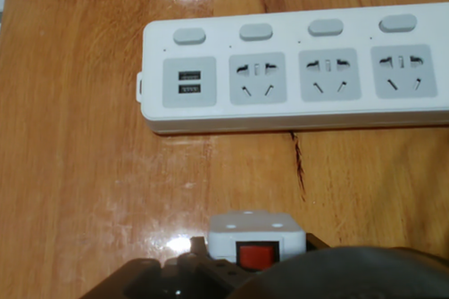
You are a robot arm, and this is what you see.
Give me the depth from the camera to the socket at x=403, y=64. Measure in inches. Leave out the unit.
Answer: 9.4
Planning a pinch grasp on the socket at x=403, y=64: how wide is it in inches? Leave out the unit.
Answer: 1.3
